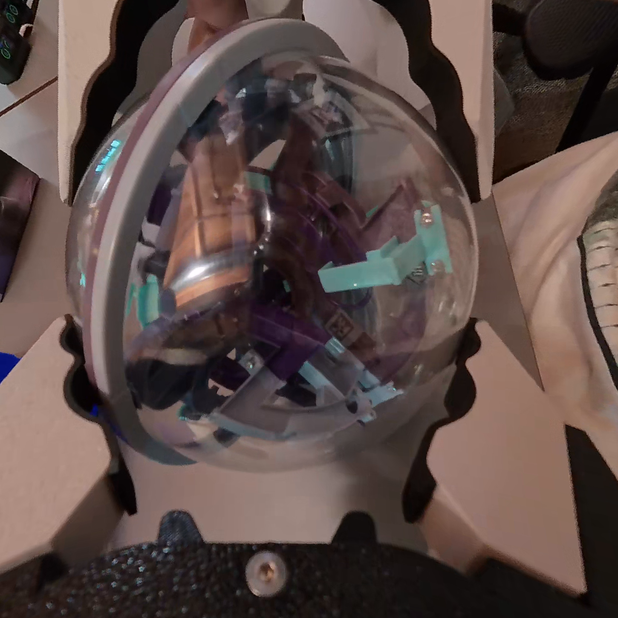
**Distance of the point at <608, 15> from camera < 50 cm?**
yes

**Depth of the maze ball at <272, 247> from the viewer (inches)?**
3.5 in

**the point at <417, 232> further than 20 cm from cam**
no

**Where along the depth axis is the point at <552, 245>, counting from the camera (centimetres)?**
24.2 cm

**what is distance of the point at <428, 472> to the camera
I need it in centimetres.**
6.9 cm

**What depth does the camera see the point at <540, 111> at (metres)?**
1.014 m

